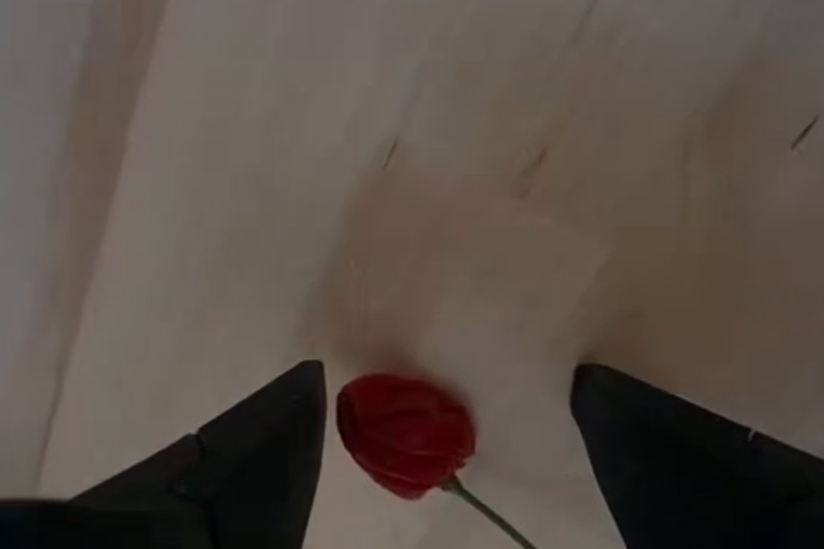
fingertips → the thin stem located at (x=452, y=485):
0.019 meters
